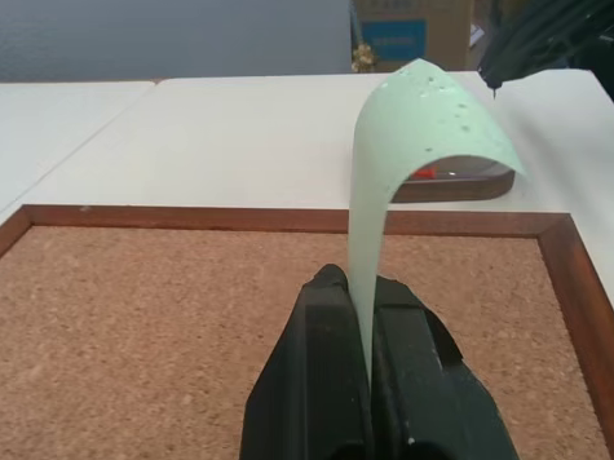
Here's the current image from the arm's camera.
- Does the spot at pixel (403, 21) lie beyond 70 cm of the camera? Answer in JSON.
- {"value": true}
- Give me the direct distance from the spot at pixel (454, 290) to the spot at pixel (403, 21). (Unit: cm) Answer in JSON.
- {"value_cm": 83.3}
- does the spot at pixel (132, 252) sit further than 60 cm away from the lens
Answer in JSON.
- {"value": false}
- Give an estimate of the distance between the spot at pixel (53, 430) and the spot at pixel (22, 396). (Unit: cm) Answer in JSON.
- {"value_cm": 2.3}
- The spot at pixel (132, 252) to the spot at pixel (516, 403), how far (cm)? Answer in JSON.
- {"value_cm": 18.1}
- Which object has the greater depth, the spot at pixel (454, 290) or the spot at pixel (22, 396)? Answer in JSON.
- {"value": "spot at pixel (454, 290)"}
